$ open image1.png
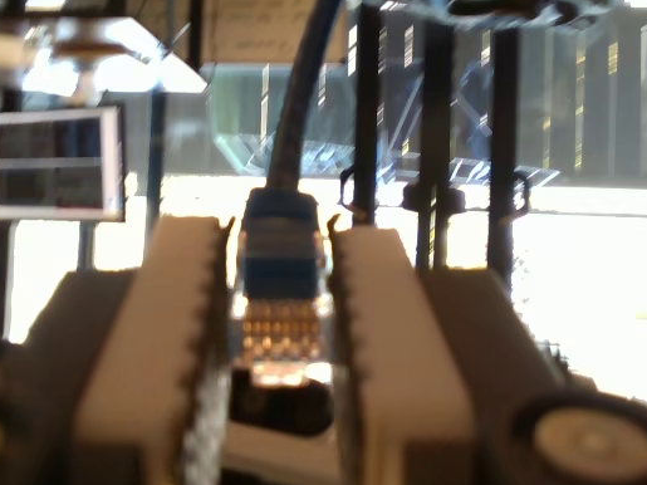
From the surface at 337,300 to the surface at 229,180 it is 2.41 m.
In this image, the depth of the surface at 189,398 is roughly 0.08 m.
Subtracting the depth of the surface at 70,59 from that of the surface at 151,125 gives 0.80 m.
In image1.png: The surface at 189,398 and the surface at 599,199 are 2.70 m apart.
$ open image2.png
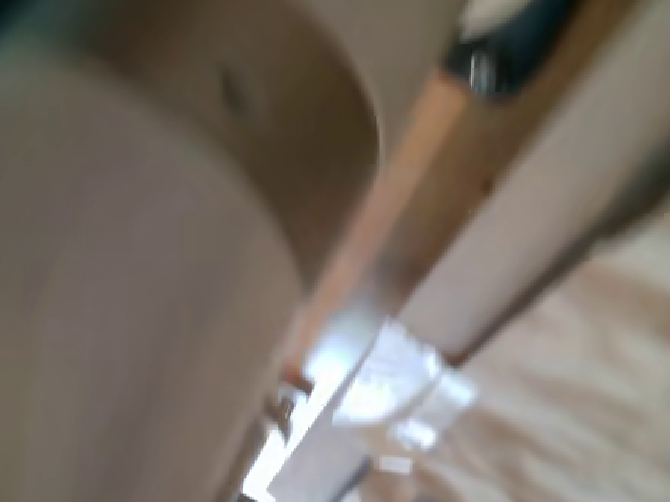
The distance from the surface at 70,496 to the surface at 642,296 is 0.19 m.
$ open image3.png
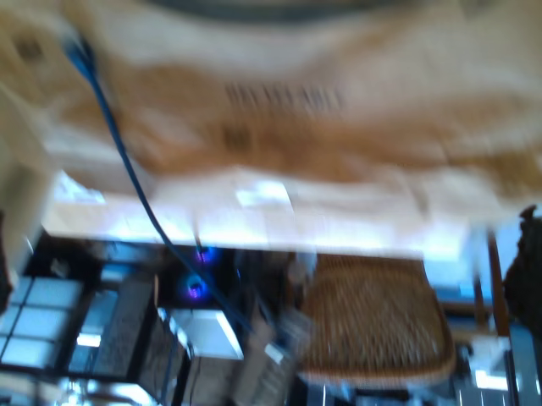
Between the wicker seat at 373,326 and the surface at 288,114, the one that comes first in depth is the surface at 288,114.
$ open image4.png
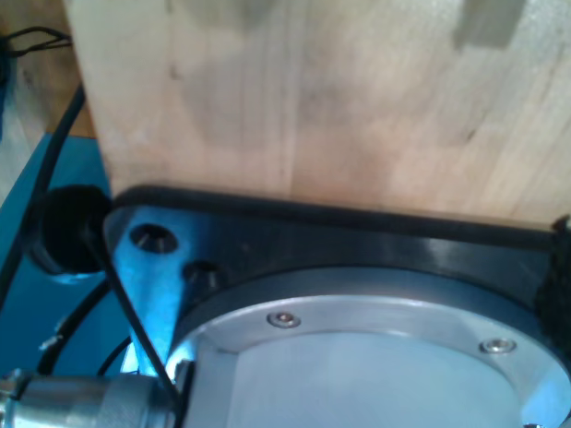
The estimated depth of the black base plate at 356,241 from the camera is 0.13 m.
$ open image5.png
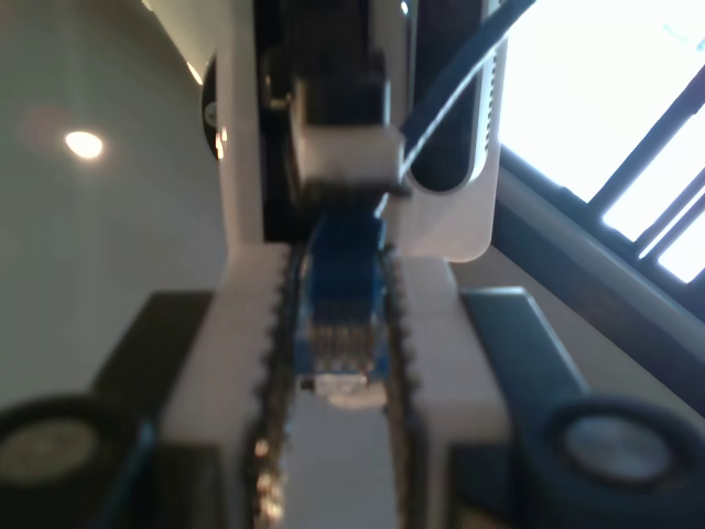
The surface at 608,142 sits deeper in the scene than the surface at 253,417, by 2.24 m.
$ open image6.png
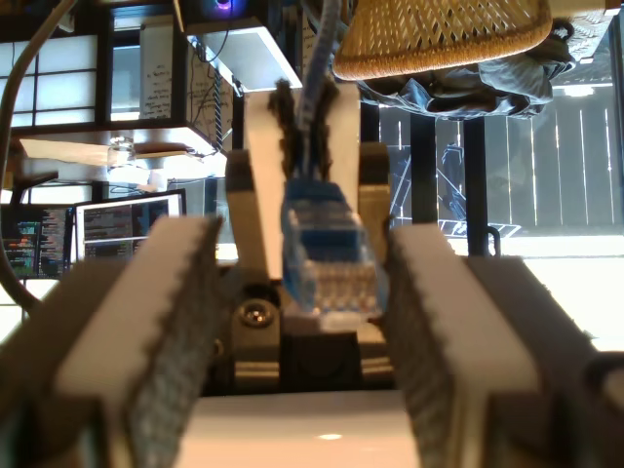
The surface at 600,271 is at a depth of 2.54 m.
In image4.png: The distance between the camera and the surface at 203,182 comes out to 0.13 m.
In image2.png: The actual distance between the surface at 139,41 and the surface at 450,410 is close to 0.29 m.
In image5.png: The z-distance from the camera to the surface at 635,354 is 2.23 m.
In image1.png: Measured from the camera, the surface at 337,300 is 0.10 m away.
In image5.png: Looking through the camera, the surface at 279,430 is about 0.08 m away.
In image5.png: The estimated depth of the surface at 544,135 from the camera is 2.42 m.
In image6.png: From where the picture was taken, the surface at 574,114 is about 2.54 m away.
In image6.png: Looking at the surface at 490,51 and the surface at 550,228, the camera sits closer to the surface at 490,51.
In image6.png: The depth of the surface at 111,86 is 2.18 m.
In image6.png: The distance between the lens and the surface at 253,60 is 1.57 m.
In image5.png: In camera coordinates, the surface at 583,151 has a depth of 2.36 m.
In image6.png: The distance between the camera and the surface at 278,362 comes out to 0.12 m.
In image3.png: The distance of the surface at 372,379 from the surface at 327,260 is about 0.37 m.
